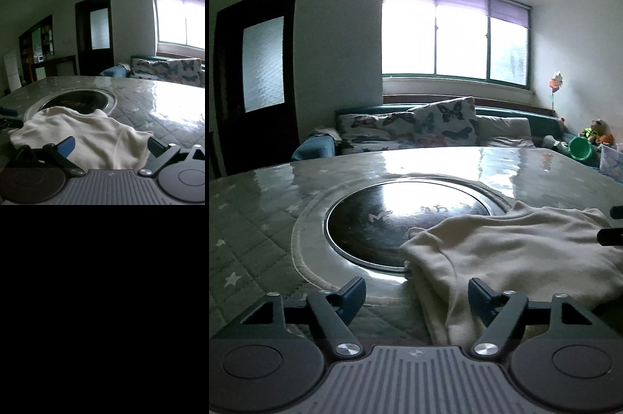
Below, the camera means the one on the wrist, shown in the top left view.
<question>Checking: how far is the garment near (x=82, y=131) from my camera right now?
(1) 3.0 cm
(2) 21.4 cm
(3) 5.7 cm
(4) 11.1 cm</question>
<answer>2</answer>
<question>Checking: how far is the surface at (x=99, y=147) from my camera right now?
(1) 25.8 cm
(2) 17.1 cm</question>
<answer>2</answer>
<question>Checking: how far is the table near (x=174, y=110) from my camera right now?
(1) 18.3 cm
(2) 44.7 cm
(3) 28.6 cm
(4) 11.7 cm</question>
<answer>3</answer>
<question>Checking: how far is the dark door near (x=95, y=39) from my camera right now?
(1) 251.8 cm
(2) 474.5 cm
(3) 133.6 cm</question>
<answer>1</answer>
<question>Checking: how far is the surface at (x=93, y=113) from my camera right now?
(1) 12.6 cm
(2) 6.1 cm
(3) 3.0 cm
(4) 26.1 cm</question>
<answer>4</answer>
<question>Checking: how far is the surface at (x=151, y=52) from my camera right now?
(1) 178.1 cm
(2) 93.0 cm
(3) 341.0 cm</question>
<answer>1</answer>
